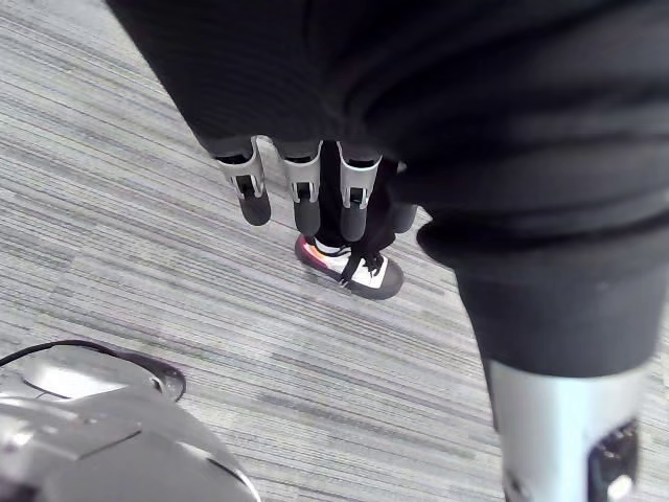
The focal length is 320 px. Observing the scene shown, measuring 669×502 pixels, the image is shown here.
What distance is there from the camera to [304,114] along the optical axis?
81 mm

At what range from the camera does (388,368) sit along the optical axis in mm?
607

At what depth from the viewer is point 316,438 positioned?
21.67 inches

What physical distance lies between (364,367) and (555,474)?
535 mm

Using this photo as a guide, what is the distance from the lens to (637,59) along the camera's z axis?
1.73 inches

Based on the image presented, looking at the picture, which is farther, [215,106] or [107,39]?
[107,39]

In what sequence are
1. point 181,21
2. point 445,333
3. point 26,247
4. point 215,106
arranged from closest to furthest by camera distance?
point 181,21 → point 215,106 → point 26,247 → point 445,333

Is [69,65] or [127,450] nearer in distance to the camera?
[127,450]

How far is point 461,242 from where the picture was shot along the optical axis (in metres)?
0.070

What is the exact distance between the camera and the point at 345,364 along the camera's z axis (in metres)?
0.587

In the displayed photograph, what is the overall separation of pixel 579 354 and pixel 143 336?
1.877 ft

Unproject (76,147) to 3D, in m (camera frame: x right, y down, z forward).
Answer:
(-0.435, -0.188, 0.524)

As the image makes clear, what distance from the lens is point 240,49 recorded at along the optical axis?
6.3 centimetres

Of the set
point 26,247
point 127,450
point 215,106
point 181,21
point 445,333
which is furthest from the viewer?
point 445,333

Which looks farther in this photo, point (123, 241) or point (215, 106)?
point (123, 241)

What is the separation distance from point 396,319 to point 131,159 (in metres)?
0.556

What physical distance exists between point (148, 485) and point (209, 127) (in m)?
0.233

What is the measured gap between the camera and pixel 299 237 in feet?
1.967

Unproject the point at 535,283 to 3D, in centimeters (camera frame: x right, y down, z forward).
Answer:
(3.9, 0.4, 6.4)

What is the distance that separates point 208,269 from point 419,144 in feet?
1.779

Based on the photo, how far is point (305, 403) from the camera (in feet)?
1.825

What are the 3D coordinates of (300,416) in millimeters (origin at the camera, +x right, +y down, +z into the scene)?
(-72, 264, 550)

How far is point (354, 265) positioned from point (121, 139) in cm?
45.4
